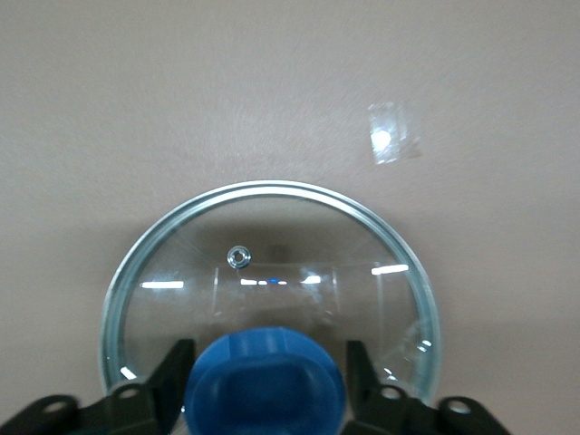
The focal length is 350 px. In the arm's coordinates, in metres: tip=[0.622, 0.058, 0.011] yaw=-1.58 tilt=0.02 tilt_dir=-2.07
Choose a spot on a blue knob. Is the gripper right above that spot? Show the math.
Blue knob: pixel (265, 382)
Where the gripper would land: (270, 354)
Gap right in the picture ≈ 0.000 m
Gap up in the picture ≈ 0.005 m, after correcting for the viewing angle (in raw pixels, the point is below the landing spot)
Picture right, in the arm's axes = (cos(yaw), sin(yaw)) = (cos(-1.58), sin(-1.58)) = (-0.009, -1.000)
Picture up, in the arm's axes = (-sin(yaw), cos(yaw)) = (1.000, -0.009)
Move = gap right × picture right + gap up × picture up = 0.000 × (-0.009, -1.000) + 0.005 × (1.000, -0.009) = (0.005, 0.000) m
Target = tip + move = (0.622, 0.058) + (0.005, 0.000) = (0.627, 0.058) m
Distance to move = √(0.005² + 0.000²) = 0.005 m
Lined up (within 0.02 m)? 0.005 < 0.02, so yes
